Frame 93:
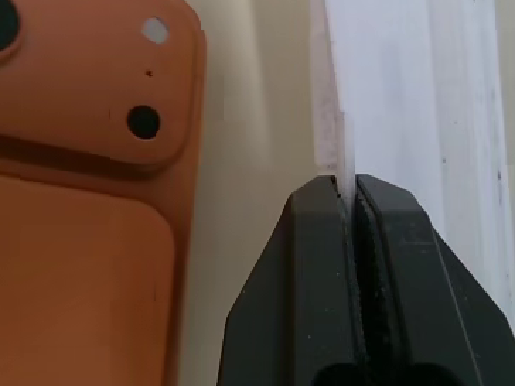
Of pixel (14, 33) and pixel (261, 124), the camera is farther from pixel (261, 124).
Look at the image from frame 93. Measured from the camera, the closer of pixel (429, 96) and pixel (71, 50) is pixel (71, 50).
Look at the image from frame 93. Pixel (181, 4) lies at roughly 12 centimeters from the camera.
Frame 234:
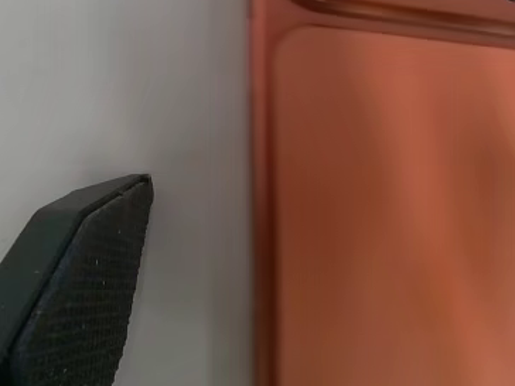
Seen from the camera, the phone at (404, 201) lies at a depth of 10 centimeters.
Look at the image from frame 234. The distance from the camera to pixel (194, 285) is 10 centimeters.
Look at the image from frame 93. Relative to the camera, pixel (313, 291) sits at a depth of 7 centimeters.
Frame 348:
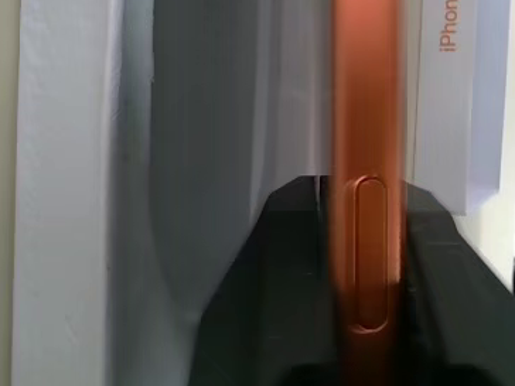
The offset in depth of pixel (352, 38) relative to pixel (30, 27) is -3 centimeters.
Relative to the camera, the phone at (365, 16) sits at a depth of 6 centimeters.
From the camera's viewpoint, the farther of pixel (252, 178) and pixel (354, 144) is pixel (252, 178).
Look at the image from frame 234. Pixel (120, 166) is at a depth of 10 centimeters.
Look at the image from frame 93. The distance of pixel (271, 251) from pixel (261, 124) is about 7 centimeters.
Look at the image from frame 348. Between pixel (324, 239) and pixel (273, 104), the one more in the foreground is pixel (324, 239).
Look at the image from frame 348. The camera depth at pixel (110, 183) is 9 centimeters.
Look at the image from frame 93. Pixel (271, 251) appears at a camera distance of 7 centimeters.
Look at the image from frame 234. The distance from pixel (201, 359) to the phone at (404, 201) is 5 centimeters.
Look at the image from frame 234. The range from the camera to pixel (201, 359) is 10 centimeters.
